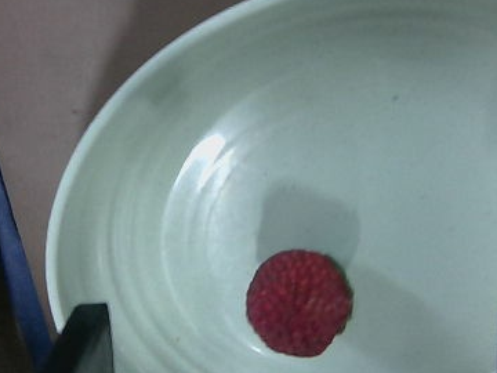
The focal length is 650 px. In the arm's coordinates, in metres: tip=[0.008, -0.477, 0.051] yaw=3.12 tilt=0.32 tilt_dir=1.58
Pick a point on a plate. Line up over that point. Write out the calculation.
Plate: pixel (460, 130)
Where the gripper would land: (296, 208)
Error right in the image ≈ 0.046 m
Error up in the image ≈ 0.026 m
Image right, in the arm's axes = (cos(yaw), sin(yaw)) = (cos(3.12), sin(3.12)) = (-1.000, 0.022)
Image up, in the arm's axes = (-sin(yaw), cos(yaw)) = (-0.022, -1.000)
Move = error right · image right + error up · image up = 0.046 · (-1.000, 0.022) + 0.026 · (-0.022, -1.000) = (-0.047, -0.025) m
New position = tip + move = (0.008, -0.477) + (-0.047, -0.025) = (-0.039, -0.502) m
Distance to move = √((-0.047)² + (-0.025)²) = 0.053 m
Lined up to begin with (within 0.02 m)? 0.053 ≥ 0.02, so no
